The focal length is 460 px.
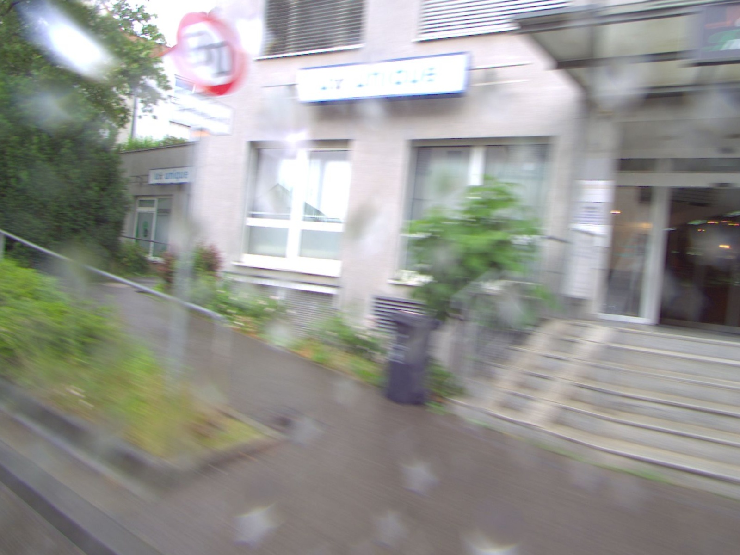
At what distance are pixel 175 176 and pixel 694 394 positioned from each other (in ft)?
58.6

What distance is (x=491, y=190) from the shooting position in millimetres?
6018

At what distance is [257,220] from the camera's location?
31.2 feet

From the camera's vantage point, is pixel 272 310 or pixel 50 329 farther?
pixel 272 310

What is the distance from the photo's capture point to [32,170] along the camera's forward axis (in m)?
8.81

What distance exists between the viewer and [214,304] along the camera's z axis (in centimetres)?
742

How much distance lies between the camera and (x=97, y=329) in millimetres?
4397

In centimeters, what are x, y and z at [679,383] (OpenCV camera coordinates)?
(288, 95, 404)

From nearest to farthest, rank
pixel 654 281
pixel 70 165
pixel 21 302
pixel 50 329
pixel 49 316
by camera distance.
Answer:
pixel 50 329 < pixel 21 302 < pixel 49 316 < pixel 654 281 < pixel 70 165

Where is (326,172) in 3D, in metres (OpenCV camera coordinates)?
(-0.81, -1.93, 8.91)

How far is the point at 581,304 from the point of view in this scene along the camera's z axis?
635cm

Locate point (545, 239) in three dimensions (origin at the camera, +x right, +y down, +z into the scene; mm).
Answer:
(2653, -551, 6729)

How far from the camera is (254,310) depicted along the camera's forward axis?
7.22 meters

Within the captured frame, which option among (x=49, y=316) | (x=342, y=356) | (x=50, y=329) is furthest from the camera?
(x=342, y=356)

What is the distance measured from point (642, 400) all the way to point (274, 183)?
315 inches

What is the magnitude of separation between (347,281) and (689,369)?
5.34 m

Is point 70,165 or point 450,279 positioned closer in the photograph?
point 450,279

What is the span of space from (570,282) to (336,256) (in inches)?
169

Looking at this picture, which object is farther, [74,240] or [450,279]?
[74,240]

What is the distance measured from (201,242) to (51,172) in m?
3.31

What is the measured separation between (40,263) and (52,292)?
5268mm

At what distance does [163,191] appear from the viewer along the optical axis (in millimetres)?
19080

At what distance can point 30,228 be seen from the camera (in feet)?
29.3
